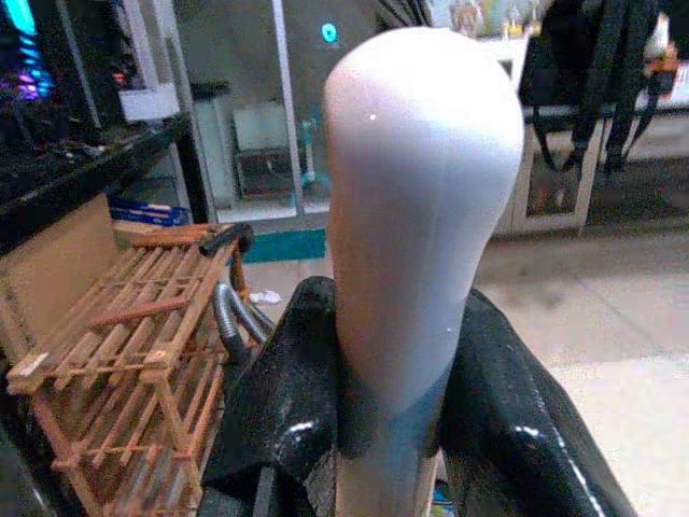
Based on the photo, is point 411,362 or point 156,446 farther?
point 156,446

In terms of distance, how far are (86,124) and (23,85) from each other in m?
0.192

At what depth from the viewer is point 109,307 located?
780mm

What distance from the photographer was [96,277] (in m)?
0.925

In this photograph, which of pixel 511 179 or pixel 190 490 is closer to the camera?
pixel 511 179

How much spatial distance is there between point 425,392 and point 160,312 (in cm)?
75.5

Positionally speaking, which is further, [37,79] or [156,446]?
[37,79]

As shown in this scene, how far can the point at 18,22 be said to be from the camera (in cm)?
96.7

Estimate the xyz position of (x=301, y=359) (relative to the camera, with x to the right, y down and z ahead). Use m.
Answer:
(-0.007, 0.014, 0.063)

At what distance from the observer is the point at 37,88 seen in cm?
99.8

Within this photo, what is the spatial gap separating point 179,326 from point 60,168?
0.418m

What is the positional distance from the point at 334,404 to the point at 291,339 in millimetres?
12

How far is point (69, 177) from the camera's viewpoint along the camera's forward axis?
0.828 meters

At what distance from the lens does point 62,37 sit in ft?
2.932

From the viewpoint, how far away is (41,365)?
25.07 inches

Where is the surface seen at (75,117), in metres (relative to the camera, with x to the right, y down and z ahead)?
(-0.596, -0.309, 0.956)

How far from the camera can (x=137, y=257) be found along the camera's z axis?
38.40 inches

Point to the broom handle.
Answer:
[421,194]
